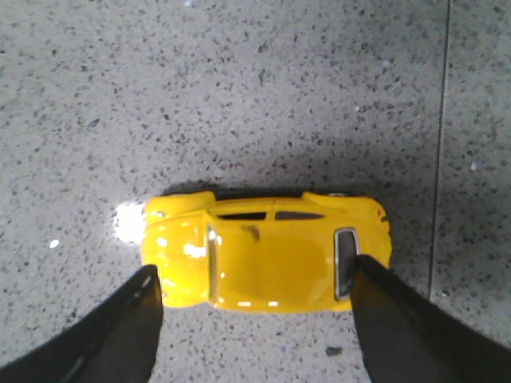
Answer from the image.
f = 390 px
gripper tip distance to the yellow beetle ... 3 cm.
